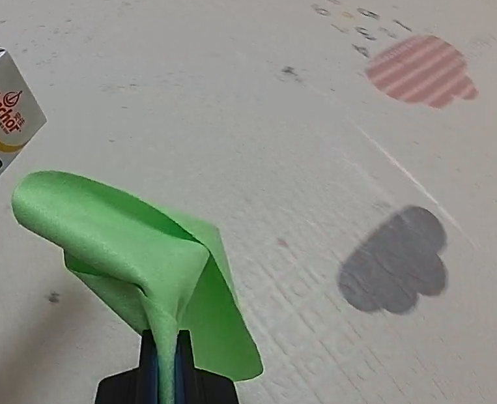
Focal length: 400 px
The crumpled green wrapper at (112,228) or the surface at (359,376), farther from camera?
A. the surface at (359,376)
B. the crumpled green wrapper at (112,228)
A
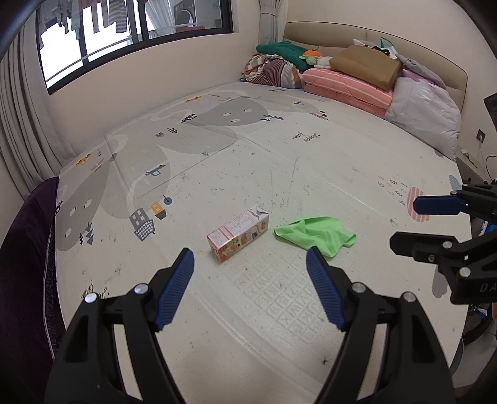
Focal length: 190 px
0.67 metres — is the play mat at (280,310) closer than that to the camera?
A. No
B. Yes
B
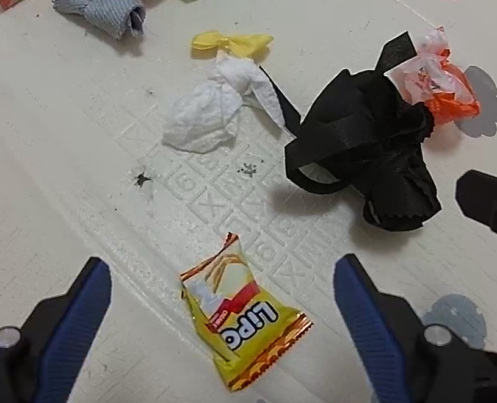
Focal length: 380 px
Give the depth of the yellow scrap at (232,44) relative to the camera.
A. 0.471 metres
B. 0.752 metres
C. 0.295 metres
C
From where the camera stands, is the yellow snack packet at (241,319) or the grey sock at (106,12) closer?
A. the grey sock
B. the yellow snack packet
B
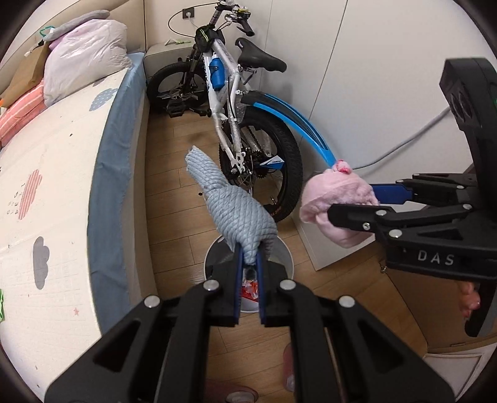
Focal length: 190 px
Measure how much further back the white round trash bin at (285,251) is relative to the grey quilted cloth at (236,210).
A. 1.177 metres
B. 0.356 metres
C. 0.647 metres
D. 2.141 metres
B
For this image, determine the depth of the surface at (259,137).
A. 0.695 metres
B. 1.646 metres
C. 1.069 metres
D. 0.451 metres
A
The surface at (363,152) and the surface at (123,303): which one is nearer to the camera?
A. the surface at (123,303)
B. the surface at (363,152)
A
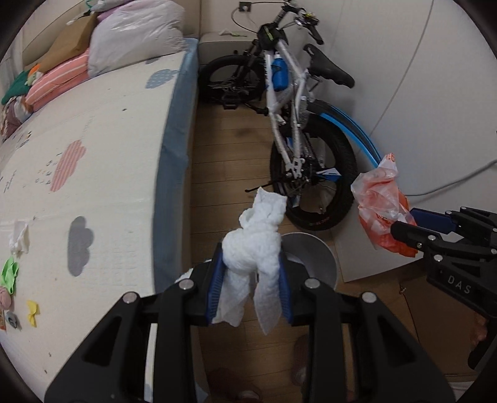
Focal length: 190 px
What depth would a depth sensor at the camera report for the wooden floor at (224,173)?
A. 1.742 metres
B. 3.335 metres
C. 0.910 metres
C
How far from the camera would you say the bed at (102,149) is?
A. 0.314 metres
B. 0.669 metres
A
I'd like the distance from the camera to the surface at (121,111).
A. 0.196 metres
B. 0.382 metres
B
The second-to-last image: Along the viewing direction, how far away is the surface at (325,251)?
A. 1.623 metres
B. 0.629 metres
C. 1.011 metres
B
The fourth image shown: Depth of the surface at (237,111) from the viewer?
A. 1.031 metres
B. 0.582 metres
B
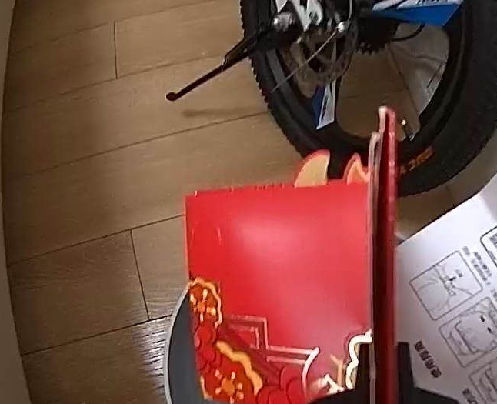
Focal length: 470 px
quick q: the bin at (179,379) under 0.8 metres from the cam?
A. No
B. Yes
B
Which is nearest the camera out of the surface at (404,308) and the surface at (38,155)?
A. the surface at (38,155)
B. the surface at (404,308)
B
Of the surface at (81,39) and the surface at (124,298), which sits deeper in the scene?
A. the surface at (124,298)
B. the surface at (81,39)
B
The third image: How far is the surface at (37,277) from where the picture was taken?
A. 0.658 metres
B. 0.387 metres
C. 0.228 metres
C
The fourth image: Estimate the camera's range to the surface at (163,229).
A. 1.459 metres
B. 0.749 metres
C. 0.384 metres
B
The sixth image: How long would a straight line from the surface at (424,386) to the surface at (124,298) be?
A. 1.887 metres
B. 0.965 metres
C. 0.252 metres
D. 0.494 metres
D
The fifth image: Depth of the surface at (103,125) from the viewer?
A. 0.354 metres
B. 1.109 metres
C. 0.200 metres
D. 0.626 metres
A
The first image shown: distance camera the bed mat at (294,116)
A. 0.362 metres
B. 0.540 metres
A
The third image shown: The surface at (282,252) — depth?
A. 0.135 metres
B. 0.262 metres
B
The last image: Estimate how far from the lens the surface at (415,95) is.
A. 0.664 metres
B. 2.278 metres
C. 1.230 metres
A
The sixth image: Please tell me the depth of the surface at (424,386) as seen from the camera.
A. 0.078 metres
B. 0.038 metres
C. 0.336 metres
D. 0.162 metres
D
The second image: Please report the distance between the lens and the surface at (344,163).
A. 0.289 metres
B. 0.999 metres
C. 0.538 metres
C
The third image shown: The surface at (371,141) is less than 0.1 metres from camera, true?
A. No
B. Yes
A
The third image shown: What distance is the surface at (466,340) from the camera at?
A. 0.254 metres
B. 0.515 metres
A
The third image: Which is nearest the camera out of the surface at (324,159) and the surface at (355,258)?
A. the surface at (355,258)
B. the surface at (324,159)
A
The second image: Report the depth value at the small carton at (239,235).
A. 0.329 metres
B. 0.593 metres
A
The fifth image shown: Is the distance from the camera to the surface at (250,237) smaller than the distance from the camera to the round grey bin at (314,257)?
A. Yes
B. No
A
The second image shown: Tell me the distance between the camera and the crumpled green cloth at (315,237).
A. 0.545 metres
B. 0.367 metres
B
